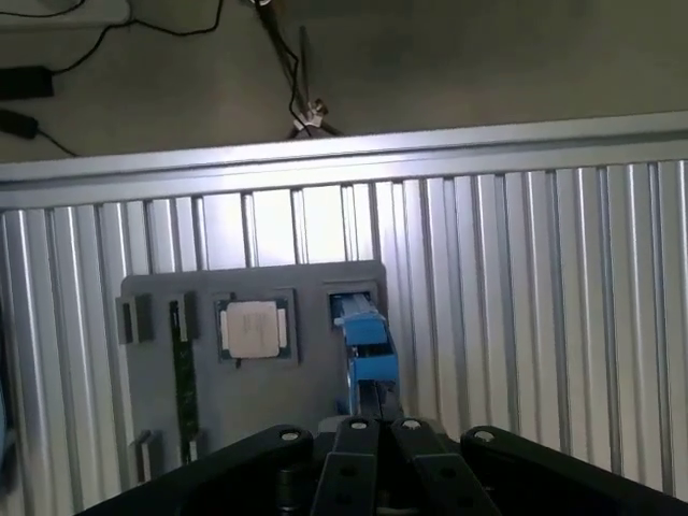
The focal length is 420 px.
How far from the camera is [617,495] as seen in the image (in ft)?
0.255

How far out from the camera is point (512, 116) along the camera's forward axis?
1136mm

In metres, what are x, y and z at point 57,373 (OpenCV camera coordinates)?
(-0.230, 0.089, 0.336)

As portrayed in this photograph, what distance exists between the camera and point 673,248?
0.330 meters

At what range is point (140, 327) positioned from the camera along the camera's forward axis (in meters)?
0.315

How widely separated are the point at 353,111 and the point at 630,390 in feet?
3.198

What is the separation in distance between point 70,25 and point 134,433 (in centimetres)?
126.0

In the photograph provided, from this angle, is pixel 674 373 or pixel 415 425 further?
pixel 674 373

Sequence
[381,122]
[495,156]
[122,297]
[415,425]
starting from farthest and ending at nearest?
[381,122], [495,156], [122,297], [415,425]

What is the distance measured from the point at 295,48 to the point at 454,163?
97.7 cm

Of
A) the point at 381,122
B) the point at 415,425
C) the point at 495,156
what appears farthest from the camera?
the point at 381,122

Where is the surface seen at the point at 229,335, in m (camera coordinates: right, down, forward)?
(-0.085, 0.055, 0.316)

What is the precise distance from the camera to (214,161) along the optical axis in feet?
1.083

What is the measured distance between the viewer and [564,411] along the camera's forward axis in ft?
1.099

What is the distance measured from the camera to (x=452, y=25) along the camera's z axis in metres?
1.134

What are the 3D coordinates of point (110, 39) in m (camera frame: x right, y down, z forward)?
(-0.638, -0.612, 1.144)

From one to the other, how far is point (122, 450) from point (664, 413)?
43.7 cm

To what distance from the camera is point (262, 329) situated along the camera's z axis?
12.40 inches

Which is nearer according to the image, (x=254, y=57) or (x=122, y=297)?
(x=122, y=297)

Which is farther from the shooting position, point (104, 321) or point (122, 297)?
point (104, 321)

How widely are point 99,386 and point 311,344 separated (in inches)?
6.87

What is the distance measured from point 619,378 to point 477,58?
1040 millimetres

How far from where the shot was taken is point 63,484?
0.340 metres
